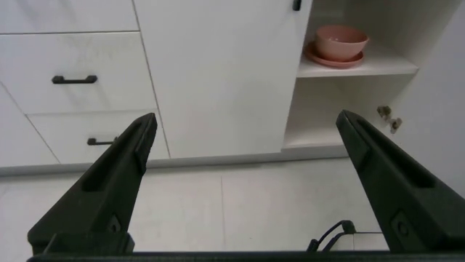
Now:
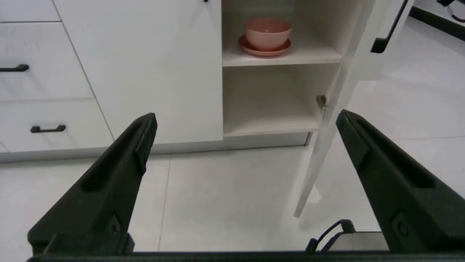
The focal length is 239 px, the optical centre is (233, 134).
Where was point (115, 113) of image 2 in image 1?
[176, 125]
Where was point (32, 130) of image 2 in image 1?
[89, 142]
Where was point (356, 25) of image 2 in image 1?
[442, 35]
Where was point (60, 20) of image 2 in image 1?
[138, 29]
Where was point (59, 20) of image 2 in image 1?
[138, 29]
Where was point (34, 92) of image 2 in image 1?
[97, 104]
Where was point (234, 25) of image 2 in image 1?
hidden
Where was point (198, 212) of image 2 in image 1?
[262, 229]
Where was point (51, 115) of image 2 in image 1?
[108, 127]
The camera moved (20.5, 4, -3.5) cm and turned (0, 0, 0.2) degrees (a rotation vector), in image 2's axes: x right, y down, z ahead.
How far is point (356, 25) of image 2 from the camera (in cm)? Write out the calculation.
Match in image 1: (442, 35)
Lens distortion: small
With the camera's turn undone = (442, 35) rotated by (0, 0, -0.2) degrees = (442, 34)
Disparity in x = 442 - 356 = 86 px
Pixels from centre = 442 - 233 = 209 px
Depth = (focal length * move right - pixels from centre * move ahead) / disparity = (239 * 20.5 - 209 * (-3.5)) / 86 = (4899.5 - (-731.5)) / 86 = 5631 / 86 = 65.5 cm
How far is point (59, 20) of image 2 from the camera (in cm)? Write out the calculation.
Match in image 1: (138, 29)
Lens distortion: small
With the camera's turn undone = (138, 29) rotated by (0, 0, -0.2) degrees = (138, 29)
Disparity in x = 138 - 59 = 79 px
Pixels from centre = 138 - 233 = -95 px
Depth = (focal length * move right - pixels from centre * move ahead) / disparity = (239 * 20.5 - (-95) * (-3.5)) / 79 = (4899.5 - 332.5) / 79 = 4567 / 79 = 57.8 cm
